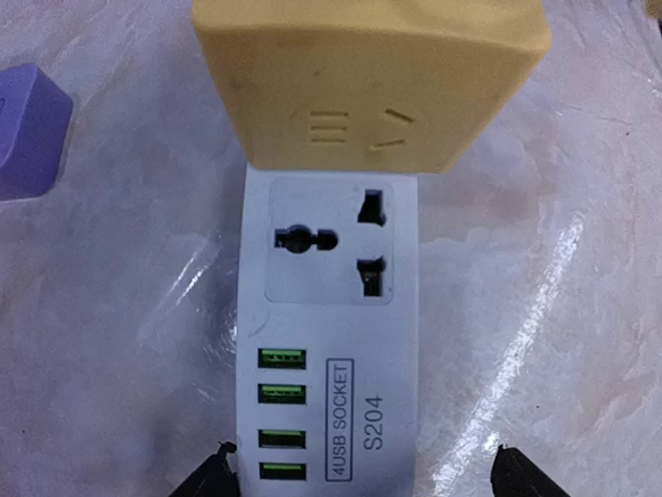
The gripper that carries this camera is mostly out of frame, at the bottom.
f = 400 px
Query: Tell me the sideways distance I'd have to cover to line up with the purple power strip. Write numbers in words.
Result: Left twelve centimetres
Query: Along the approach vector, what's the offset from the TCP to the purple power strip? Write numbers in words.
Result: Six centimetres
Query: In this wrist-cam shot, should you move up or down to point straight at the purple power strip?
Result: Up
